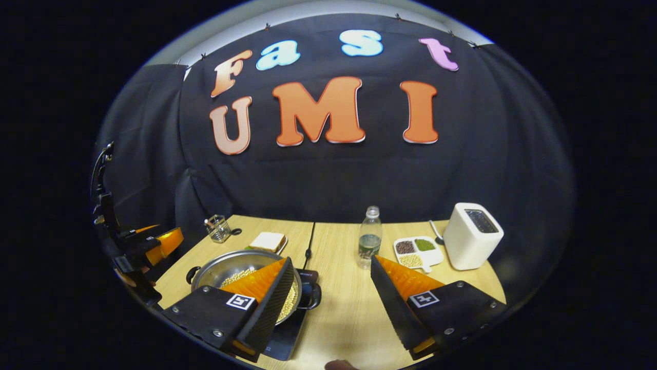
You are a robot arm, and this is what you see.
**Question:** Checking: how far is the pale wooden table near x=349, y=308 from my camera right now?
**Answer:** About 25 cm.

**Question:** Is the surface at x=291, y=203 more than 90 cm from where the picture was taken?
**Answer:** No.

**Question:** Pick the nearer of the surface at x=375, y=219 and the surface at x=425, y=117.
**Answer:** The surface at x=375, y=219.

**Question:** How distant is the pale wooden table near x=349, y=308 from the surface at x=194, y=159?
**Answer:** About 104 cm.

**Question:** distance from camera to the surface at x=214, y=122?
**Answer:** About 57 cm.

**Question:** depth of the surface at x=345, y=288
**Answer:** About 31 cm.

